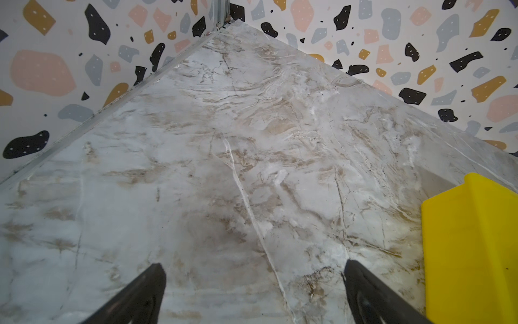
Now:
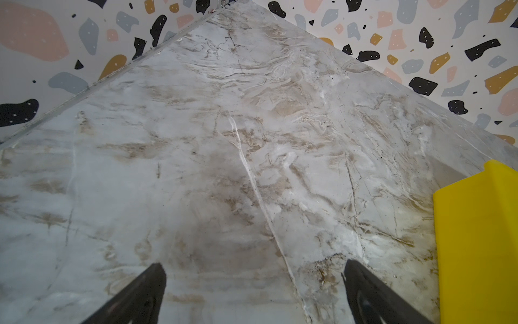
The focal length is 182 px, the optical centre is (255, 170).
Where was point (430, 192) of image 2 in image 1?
[418, 202]
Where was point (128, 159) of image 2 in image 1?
[130, 185]
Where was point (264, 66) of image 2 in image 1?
[257, 86]
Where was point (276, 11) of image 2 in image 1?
[269, 31]
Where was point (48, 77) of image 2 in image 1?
[58, 110]
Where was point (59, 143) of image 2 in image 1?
[69, 172]
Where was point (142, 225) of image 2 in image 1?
[143, 246]
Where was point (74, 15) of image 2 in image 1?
[80, 54]
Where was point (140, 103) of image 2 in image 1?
[141, 131]
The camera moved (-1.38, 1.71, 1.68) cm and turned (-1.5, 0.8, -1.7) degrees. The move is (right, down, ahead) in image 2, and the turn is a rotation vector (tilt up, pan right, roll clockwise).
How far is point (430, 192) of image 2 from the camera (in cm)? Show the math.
Match in image 1: (418, 202)
Lens distortion: small
Corrected for the turn = (418, 202) rotated by (1.5, -0.8, 1.7) degrees = (412, 201)
Disparity in x = 412 - 430 = -18 px
Pixels from centre = 412 - 255 = 157 px
Depth = (focal length * move right - pixels from centre * move ahead) / disparity = (182 * (-1.38) - 157 * 1.68) / (-18) = (-251.16 - 263.76) / (-18) = -514.92 / (-18) = 28.6 cm
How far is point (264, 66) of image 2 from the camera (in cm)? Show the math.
Match in image 1: (257, 86)
Lens distortion: small, but non-square pixels can throw off triangulation
Depth by eye ~ 33.1 cm
